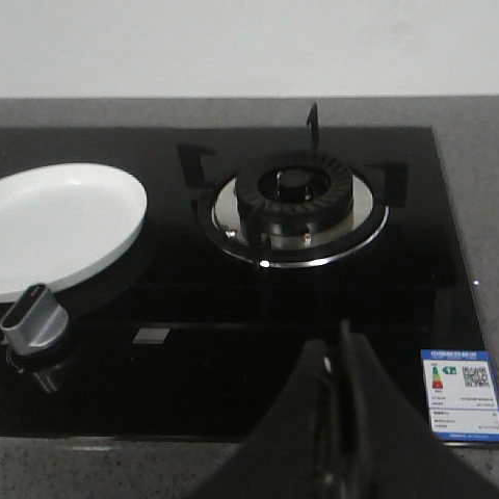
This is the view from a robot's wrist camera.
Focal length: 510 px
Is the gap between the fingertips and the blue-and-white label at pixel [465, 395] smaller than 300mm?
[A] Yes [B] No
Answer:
A
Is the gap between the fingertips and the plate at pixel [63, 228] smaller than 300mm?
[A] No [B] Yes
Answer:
A
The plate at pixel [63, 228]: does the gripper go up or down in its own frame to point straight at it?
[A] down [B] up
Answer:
A
